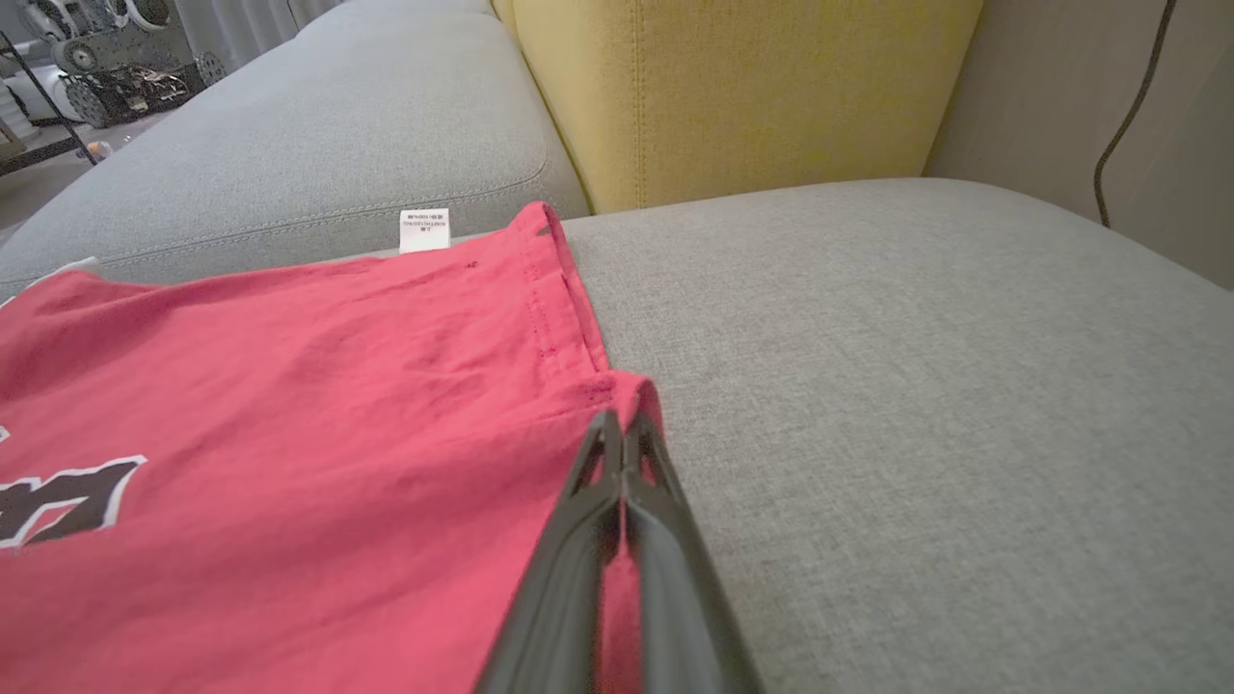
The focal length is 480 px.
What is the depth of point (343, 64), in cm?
70.0
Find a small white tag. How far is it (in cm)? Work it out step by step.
Pixel: (417, 218)
Edges: (400, 232), (449, 229)
Size in pixels = sqrt((449 - 400)**2 + (232 - 229)**2) = 49 px
Real size ~ 2.6 cm
Distance from the camera = focal length * real size / size in pixels = 480 * 2.6 / 49 = 25.5 cm
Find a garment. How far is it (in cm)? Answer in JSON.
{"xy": [297, 430], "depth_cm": 14.7}
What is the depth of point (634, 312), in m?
0.20
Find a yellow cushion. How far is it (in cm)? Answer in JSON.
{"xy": [738, 94], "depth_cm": 35.5}
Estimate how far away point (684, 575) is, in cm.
6.6
